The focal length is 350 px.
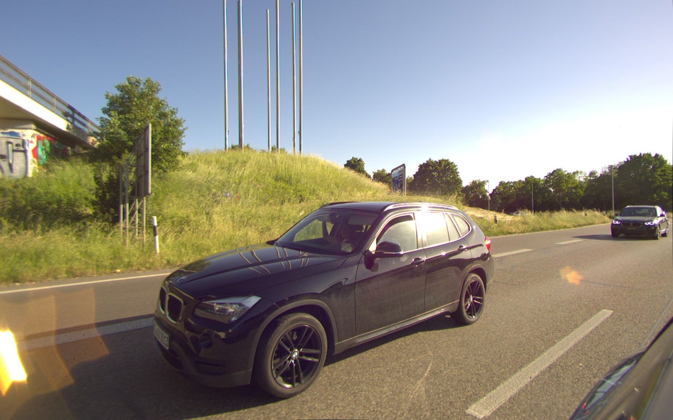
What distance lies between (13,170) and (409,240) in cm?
1885

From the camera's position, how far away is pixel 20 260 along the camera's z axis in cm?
686

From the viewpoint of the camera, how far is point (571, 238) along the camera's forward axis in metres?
15.6

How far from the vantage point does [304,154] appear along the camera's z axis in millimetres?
32722

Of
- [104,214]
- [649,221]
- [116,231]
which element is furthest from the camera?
[649,221]

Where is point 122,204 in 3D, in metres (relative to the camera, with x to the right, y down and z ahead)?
(-6.36, -0.03, 10.55)

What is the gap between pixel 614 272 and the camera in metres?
7.84

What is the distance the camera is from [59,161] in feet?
51.8

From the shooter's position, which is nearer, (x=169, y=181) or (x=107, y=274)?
(x=107, y=274)

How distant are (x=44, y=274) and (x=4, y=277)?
0.60 meters

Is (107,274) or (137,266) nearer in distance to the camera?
(107,274)

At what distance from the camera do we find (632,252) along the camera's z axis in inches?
447

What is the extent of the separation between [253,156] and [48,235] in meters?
22.1

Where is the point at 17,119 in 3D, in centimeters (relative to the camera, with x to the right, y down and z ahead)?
(-1397, -369, 1548)

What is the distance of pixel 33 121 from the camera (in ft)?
52.0

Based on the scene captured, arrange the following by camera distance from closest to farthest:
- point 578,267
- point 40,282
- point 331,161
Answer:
point 40,282, point 578,267, point 331,161

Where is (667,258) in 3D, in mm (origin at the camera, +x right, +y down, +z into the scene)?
(9420, 1429, 9766)

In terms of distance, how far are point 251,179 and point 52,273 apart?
1632 centimetres

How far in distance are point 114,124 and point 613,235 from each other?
85.8ft

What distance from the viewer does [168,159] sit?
1961cm

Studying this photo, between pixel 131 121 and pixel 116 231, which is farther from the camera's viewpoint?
pixel 131 121

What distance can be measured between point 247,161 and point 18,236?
809 inches

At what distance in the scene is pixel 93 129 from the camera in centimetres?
2188
